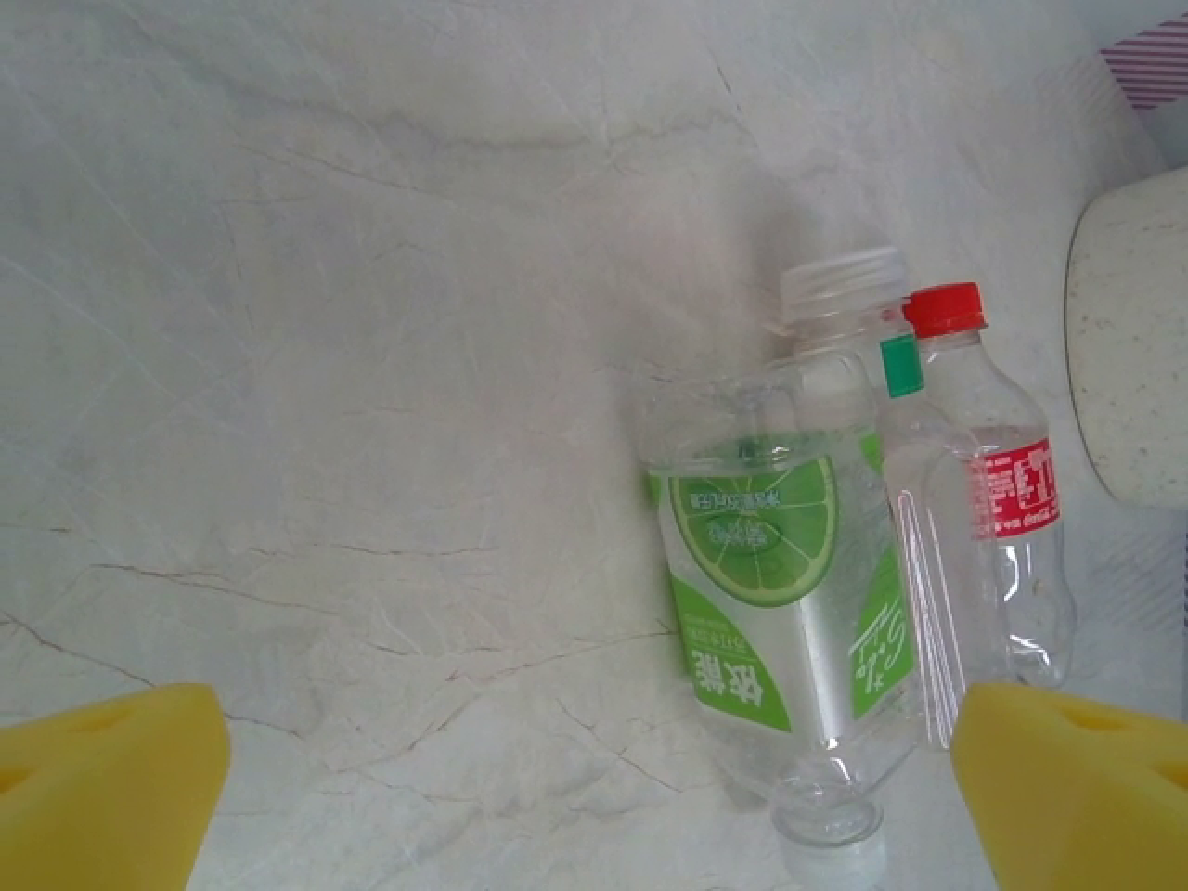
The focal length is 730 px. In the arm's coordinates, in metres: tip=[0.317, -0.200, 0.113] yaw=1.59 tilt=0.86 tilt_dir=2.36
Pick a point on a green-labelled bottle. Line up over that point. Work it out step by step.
Green-labelled bottle: at (771, 613)
Where the gripper would land: (320, 637)
Error right in the image ≈ 0.099 m
Error up in the image ≈ 0.001 m
Image right, in the arm's axes = (cos(yaw), sin(yaw)) = (cos(1.59), sin(1.59)) = (-0.019, 1.000)
Image up, in the arm's axes = (-sin(yaw), cos(yaw)) = (-1.000, -0.019)
Move = error right · image right + error up · image up = 0.099 · (-0.019, 1.000) + 0.001 · (-1.000, -0.019) = (-0.003, 0.099) m
New position = tip + move = (0.317, -0.200) + (-0.003, 0.099) = (0.314, -0.101) m
Distance to move = √((-0.003)² + 0.099²) = 0.099 m
Lined up before moving (within 0.02 m)? 0.099 ≥ 0.02, so no
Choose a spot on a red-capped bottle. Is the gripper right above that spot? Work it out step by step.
Red-capped bottle: at (994, 529)
Where the gripper would land: (320, 637)
Error right in the image ≈ 0.206 m
Error up in the image ≈ 0.022 m
Image right, in the arm's axes = (cos(yaw), sin(yaw)) = (cos(1.59), sin(1.59)) = (-0.019, 1.000)
Image up, in the arm's axes = (-sin(yaw), cos(yaw)) = (-1.000, -0.019)
Move = error right · image right + error up · image up = 0.206 · (-0.019, 1.000) + 0.022 · (-1.000, -0.019) = (-0.026, 0.206) m
New position = tip + move = (0.317, -0.200) + (-0.026, 0.206) = (0.291, 0.006) m
Distance to move = √((-0.026)² + 0.206²) = 0.208 m
Lined up (within 0.02 m)? 0.208 ≥ 0.02, so no
